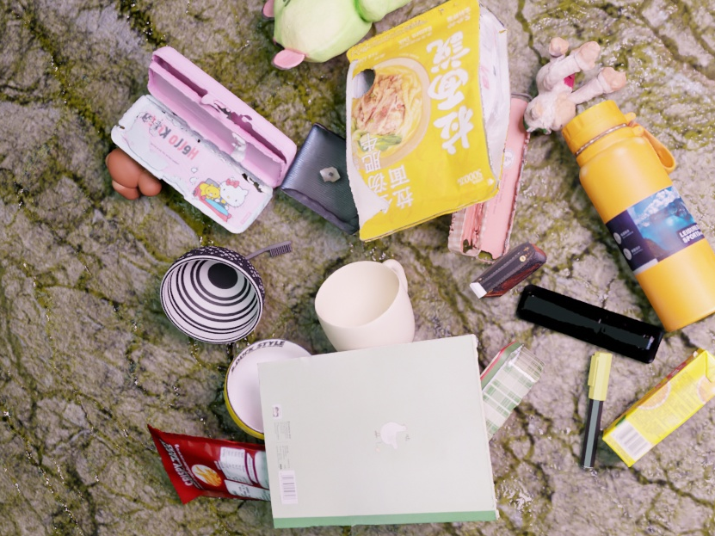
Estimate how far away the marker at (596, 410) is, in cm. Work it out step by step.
Edge pixels: (601, 351), (585, 468)
Real span across the line of sight ≈ 12.5 cm
Apparent span = √((601 − 585)² + (468 − 351)²) = 118 px
Focal length ≈ 790 px
Depth = focal length × real span ÷ apparent span = 790 × 12.5 ÷ 118 = 83.7 cm
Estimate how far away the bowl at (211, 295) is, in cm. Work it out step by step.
Edge pixels: (159, 294), (263, 294)
Real span across the line of sight ≈ 12.5 cm
Apparent span = 263 − 159 = 104 px
Depth = focal length × real span ÷ apparent span = 790 × 12.5 ÷ 104 = 95.0 cm
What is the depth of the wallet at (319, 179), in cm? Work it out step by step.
Edge pixels: (283, 179), (358, 228)
Real span across the line of sight ≈ 10.2 cm
Apparent span = √((358 − 283)² + (228 − 179)²) = 90 px
Depth = focal length × real span ÷ apparent span = 790 × 10.2 ÷ 90 = 89.5 cm
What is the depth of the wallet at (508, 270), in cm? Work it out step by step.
Edge pixels: (475, 294), (540, 248)
Real span across the line of sight ≈ 8.1 cm
Apparent span = √((540 − 475)² + (294 − 248)²) = 80 px
Depth = focal length × real span ÷ apparent span = 790 × 8.1 ÷ 80 = 80.0 cm
